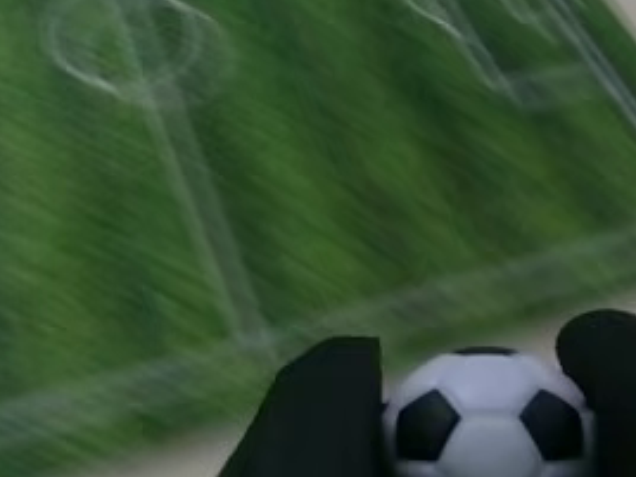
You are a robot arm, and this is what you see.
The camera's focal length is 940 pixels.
Estimate the distance between the camera and point (167, 331). Give it in centimeters. A rough figure will do. -> About 17 cm
Is point (290, 312) less than 10 cm out from the lens? True or false? -> False
From the camera, how far is point (345, 259), in centimeters? A rough figure will do. -> About 18 cm
How far does point (478, 188) sit from point (345, 259), in centimeters? A rough figure will do. -> About 3 cm
